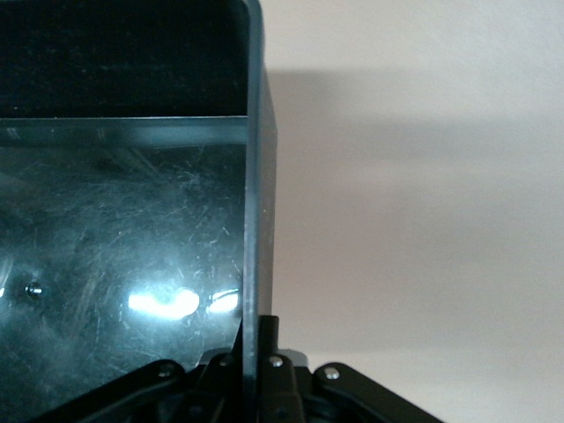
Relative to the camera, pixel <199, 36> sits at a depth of 12.7 cm.
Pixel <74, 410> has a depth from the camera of 9.4 cm.
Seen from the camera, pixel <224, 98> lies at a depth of 18.2 cm.
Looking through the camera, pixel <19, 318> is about 23.3 cm away.
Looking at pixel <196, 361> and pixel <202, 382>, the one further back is pixel <196, 361>.
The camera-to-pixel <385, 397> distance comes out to 9.8 cm.
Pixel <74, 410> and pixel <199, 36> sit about 12.9 cm from each other.
